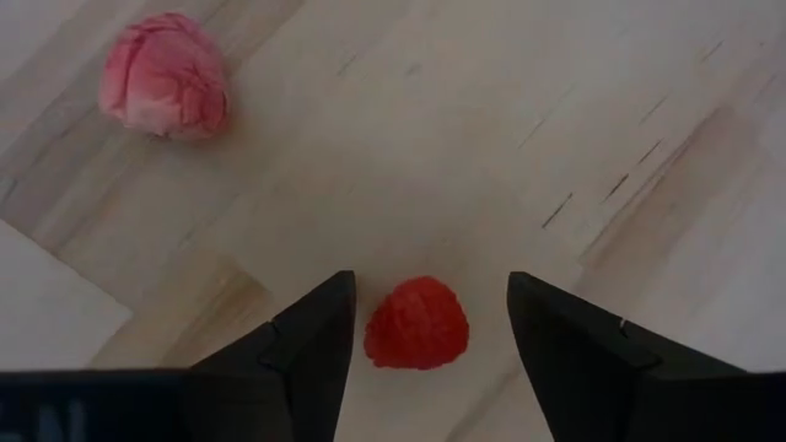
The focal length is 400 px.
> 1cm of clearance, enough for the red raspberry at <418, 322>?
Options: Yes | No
No
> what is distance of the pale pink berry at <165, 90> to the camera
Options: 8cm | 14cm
8cm
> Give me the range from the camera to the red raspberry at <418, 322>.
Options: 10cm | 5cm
10cm
